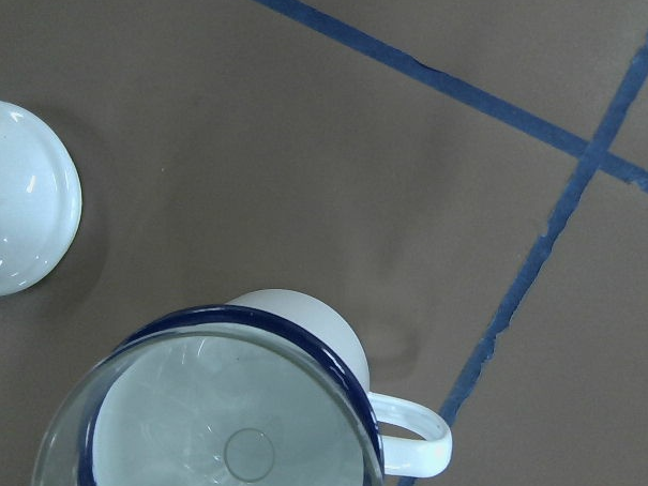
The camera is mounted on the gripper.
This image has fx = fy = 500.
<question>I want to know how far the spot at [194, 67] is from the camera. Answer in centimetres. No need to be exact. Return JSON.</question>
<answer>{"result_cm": 27}</answer>
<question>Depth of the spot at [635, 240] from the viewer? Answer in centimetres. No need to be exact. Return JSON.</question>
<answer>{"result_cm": 25}</answer>
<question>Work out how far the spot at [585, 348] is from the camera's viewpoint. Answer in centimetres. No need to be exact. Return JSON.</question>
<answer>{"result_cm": 25}</answer>
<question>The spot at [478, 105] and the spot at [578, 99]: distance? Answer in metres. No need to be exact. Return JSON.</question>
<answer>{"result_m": 0.05}</answer>
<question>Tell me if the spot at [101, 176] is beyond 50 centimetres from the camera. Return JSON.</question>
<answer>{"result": false}</answer>
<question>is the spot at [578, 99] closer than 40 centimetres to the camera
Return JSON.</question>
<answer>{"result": true}</answer>
